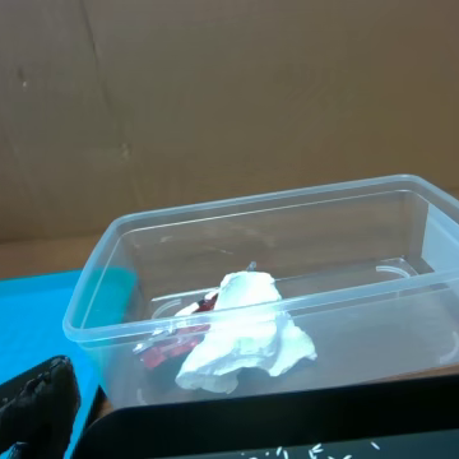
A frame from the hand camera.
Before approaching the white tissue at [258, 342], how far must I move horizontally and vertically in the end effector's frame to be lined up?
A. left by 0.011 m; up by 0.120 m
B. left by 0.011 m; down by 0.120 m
B.
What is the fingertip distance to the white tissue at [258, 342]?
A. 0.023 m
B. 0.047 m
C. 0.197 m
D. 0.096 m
C.
